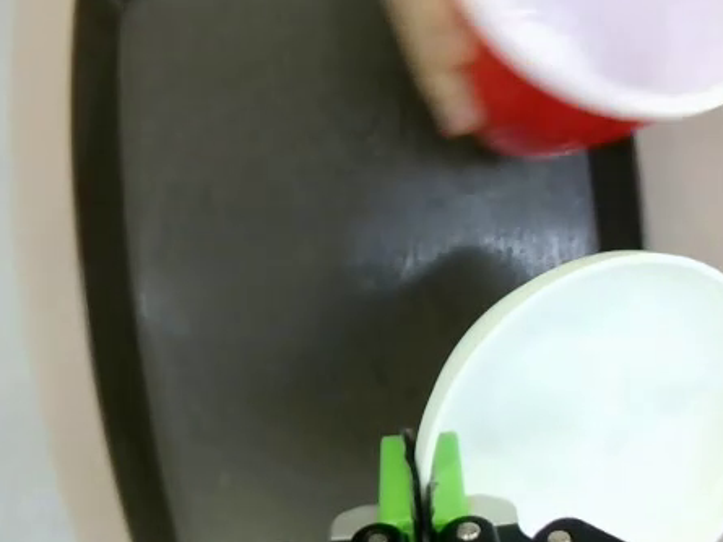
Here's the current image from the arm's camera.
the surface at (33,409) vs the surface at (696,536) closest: The surface at (696,536)
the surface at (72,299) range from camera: 308 millimeters
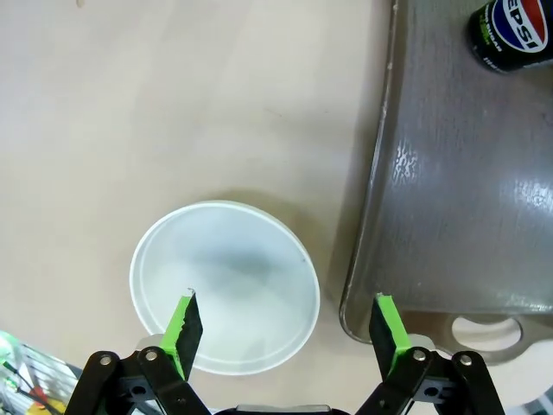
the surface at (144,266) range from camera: 179 millimeters
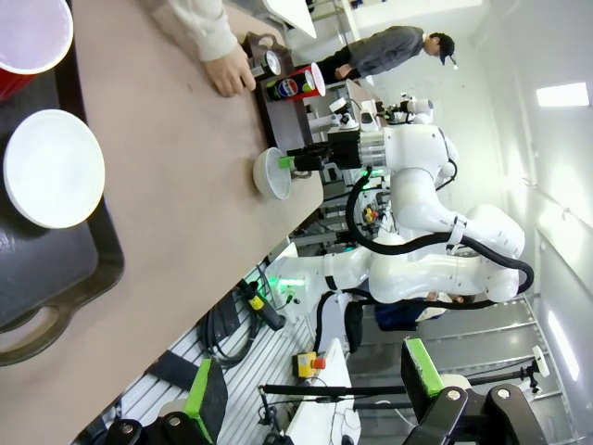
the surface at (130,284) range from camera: 376 millimeters
